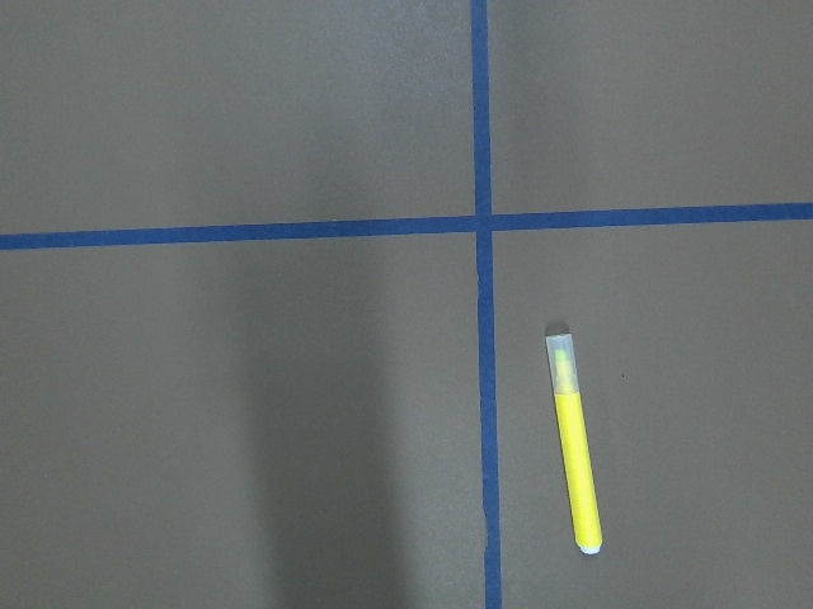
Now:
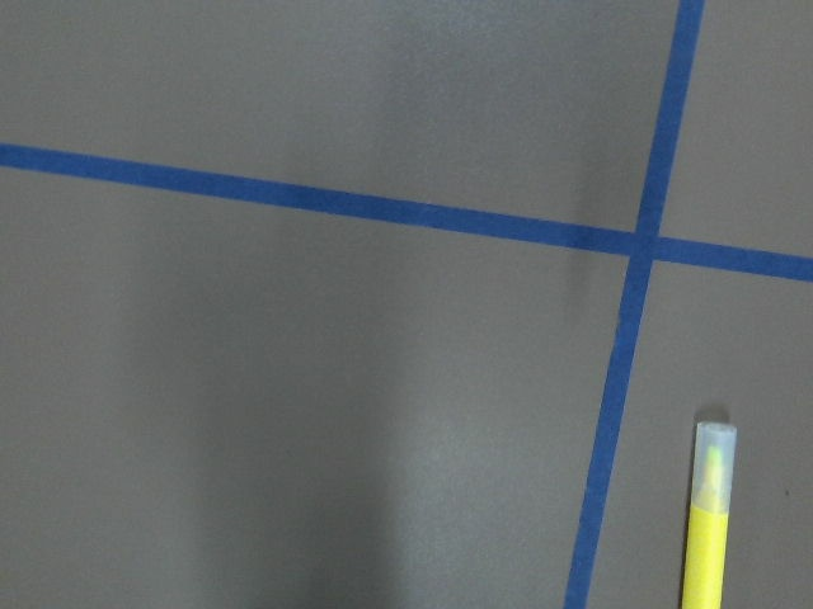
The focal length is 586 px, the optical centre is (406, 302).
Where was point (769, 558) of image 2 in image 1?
[620, 424]
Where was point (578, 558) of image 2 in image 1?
[486, 448]
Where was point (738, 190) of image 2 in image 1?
[537, 176]
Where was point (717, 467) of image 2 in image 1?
[562, 362]
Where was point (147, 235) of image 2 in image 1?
[157, 275]
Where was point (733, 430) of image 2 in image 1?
[569, 336]
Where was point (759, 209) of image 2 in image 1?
[554, 185]
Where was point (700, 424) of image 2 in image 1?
[547, 337]
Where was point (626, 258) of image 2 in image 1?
[474, 233]
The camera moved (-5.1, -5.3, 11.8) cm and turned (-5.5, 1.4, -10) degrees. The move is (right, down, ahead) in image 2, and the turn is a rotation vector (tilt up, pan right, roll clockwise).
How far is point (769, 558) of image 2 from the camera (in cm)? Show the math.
In image 1: (620, 424)
Lens distortion: small
Corrected for the turn = (620, 424) rotated by (5.5, -1.4, 10) degrees = (581, 399)
Shift in x = 581 − 769 = -188 px
Pixels from centre = 581 − 406 = 175 px
Depth = (focal length × move right − pixels from centre × move ahead) ÷ shift = (586 × (-5.1) − 175 × 11.8) ÷ (-188) = (-2988.6 − 2065) ÷ (-188) = -5053.6 ÷ (-188) = 26.9 cm
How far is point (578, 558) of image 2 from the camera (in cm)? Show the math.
In image 1: (486, 448)
Lens distortion: small
Corrected for the turn = (486, 448) rotated by (5.5, -1.4, 10) degrees = (449, 400)
Shift in y = 400 − 558 = -158 px
Pixels from centre = 400 − 302 = 98 px
Depth = (focal length × move down − pixels from centre × move ahead) ÷ shift = (586 × (-5.3) − 98 × 11.8) ÷ (-158) = (-3105.8 − 1156.4) ÷ (-158) = -4262.2 ÷ (-158) = 27.0 cm
